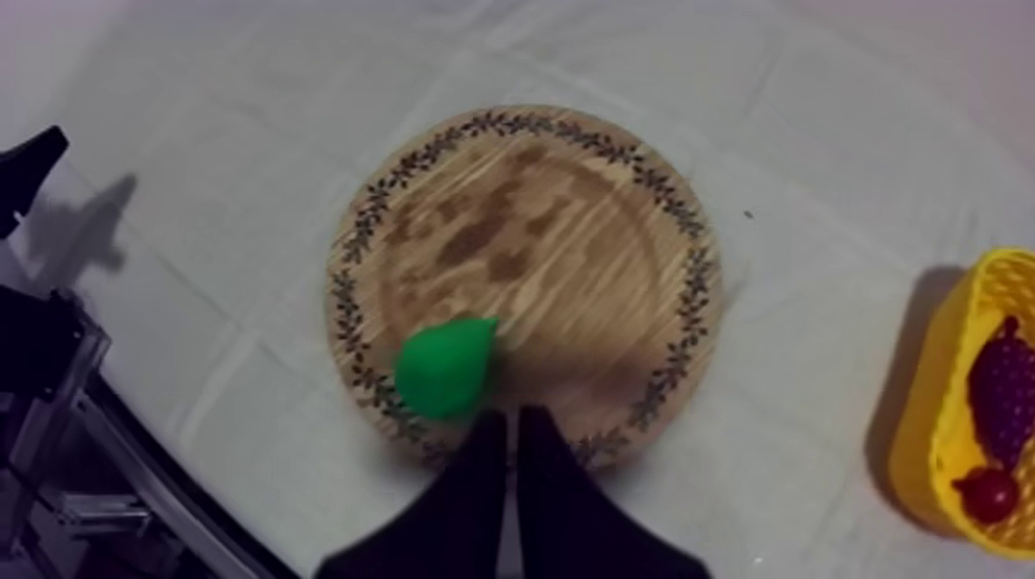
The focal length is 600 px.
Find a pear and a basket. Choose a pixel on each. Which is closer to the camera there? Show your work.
Pear: at (447, 365), depth ≈ 38.2 cm
Basket: at (924, 416), depth ≈ 34.4 cm
Compare the depths: 34.4 < 38.2
Answer: basket
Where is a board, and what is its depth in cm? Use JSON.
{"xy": [539, 231], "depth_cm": 46.4}
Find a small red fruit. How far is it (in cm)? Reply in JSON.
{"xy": [986, 495], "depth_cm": 36.2}
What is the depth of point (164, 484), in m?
0.424
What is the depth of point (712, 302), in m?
0.431
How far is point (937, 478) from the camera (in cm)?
30.5
